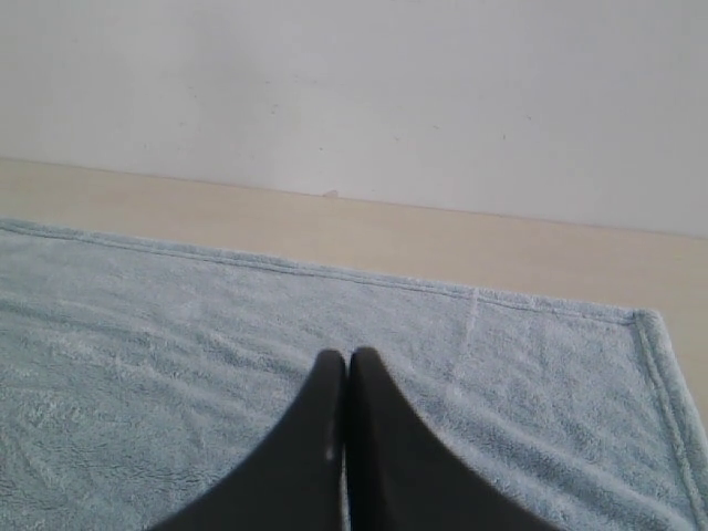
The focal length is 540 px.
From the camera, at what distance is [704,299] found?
1.656 feet

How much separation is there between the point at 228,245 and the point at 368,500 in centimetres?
54.9

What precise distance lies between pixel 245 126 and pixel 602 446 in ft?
1.77

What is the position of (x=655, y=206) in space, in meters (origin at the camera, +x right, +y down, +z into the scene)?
(0.340, -0.038, 0.616)

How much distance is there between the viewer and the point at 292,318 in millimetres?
479

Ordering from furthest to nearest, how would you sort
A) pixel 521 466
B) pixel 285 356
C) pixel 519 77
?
pixel 519 77, pixel 285 356, pixel 521 466

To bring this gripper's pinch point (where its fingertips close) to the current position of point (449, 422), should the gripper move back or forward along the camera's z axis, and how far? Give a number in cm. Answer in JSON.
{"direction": "forward", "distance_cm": 25.1}

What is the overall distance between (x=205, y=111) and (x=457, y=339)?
455mm

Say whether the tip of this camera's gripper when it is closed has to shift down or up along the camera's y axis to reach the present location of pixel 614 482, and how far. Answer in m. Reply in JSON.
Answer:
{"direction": "down", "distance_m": 0.113}

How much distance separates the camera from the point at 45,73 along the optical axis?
0.75 meters

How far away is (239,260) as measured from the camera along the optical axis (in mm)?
566

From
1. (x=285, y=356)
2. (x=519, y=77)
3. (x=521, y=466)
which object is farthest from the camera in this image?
(x=519, y=77)

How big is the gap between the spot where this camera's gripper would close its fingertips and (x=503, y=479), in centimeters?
25.7

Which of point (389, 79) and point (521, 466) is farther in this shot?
point (389, 79)

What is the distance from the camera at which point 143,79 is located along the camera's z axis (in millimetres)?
713

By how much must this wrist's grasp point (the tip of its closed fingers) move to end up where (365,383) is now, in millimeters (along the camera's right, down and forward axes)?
(3, -6, -22)

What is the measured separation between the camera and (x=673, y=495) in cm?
32.2

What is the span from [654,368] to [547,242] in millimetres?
211

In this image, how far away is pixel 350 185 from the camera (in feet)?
2.33

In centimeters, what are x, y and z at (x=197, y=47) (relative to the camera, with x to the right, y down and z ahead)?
(-18.8, -23.6, 67.0)

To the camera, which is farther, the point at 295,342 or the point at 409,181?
the point at 409,181

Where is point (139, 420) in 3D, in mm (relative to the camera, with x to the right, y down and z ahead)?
(-143, 122, 372)

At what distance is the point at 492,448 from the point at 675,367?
172 millimetres

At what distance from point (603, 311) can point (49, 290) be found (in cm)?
50.7

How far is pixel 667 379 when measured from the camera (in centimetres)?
40.7

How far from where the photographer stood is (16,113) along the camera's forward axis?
2.622ft

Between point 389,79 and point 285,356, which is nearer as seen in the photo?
point 285,356
